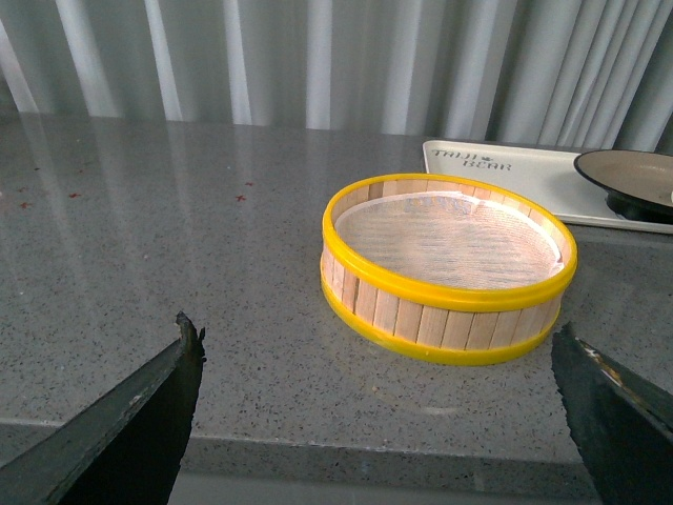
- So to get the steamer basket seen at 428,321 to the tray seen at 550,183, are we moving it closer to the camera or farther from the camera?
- Farther.
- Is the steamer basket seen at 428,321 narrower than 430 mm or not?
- Yes.
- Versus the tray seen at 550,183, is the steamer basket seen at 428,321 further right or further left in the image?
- Left.
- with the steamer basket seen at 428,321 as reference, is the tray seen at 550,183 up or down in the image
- Up.
